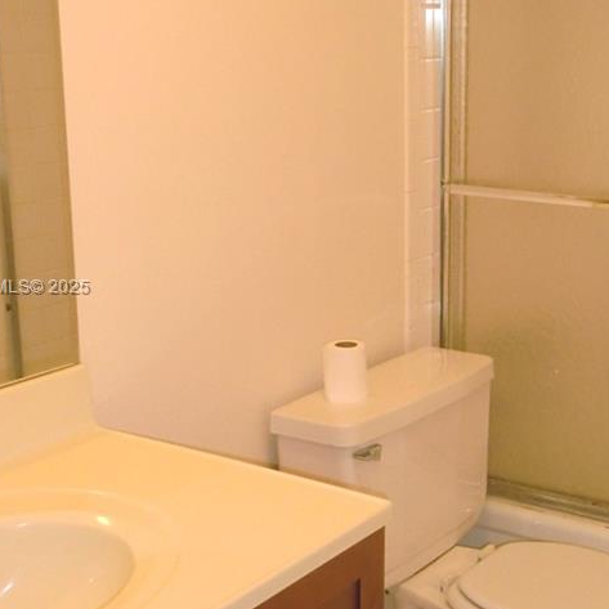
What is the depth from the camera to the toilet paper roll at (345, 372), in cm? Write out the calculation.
Edge pixels: (345, 339), (345, 406)
Actual size across the line of sight ≈ 13.0 cm
Size in pixels = 406 - 339 = 67 px
Focal length ≈ 1160 px
Distance from the camera = focal length * actual size / size in pixels = 1160 * 13.0 / 67 = 225.1 cm
